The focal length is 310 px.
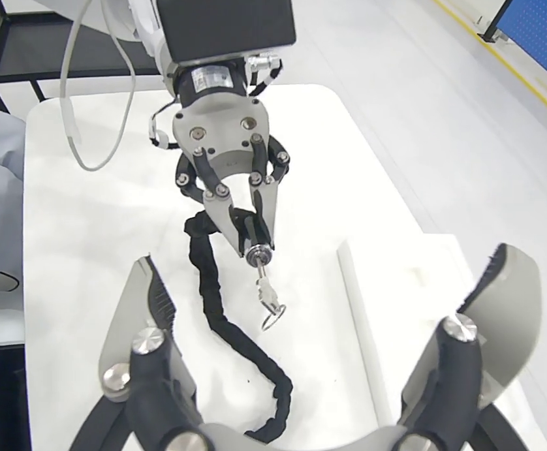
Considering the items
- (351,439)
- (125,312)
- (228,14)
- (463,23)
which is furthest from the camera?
(463,23)

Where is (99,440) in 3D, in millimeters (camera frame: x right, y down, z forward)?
(-42, 52, 74)

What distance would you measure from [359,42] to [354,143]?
2.06 m

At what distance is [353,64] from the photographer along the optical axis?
2.07m

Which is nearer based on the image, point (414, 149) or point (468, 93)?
point (414, 149)

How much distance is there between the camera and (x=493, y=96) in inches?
86.39

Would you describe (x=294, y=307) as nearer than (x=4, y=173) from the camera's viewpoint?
Yes

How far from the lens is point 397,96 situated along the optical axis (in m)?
1.94

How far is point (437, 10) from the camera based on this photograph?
302.2 cm

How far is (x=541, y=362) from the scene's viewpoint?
1.03 m

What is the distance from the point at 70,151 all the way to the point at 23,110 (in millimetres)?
1226

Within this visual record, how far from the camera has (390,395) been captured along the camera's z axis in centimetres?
35.5

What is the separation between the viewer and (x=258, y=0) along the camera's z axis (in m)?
0.16

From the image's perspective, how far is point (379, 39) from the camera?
7.749 ft

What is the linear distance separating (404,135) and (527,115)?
1338 mm

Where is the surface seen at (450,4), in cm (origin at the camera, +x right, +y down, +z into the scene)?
(195.5, -249.2, 323.7)

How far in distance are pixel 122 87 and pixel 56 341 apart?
1473 mm
